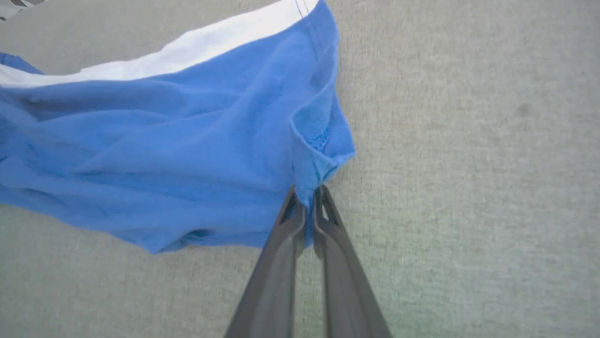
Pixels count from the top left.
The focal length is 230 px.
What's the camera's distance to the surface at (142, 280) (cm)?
13.7 cm.
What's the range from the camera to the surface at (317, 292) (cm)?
11.4 cm.
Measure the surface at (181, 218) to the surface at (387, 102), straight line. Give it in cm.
14.0 cm.
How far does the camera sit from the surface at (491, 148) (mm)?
117 mm.
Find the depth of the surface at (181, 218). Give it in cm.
13.5 cm.
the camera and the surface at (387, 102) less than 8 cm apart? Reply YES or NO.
NO.
